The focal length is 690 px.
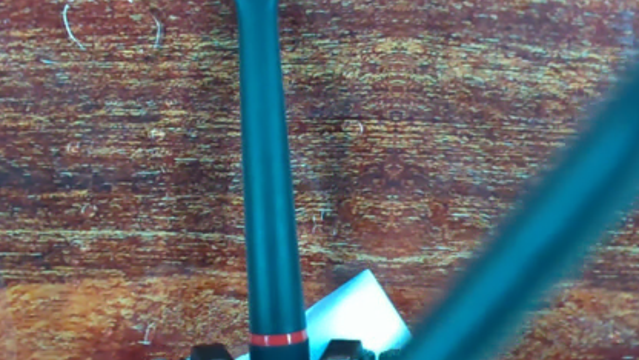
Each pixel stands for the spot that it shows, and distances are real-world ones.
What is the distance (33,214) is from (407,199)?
0.525 ft

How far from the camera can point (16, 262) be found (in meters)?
0.29

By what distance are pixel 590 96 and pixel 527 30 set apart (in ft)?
0.13

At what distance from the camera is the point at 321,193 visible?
297mm

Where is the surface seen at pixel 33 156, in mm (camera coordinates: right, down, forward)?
(-121, -10, 288)

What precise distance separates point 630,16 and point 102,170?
232mm

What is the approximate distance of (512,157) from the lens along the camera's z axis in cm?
30.1

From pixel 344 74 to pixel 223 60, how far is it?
0.169ft

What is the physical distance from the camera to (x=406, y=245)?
301 millimetres

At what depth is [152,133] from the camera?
291 millimetres

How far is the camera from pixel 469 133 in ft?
0.98

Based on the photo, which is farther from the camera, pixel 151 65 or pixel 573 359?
pixel 573 359

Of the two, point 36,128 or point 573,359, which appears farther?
point 573,359

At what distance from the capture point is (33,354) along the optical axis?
11.59 inches

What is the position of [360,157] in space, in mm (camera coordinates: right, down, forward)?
(17, -10, 297)

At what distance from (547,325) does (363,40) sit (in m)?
0.15

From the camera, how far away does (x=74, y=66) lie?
0.29m

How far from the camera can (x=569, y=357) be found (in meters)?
0.31

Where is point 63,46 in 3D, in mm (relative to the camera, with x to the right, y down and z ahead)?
(-107, -56, 285)
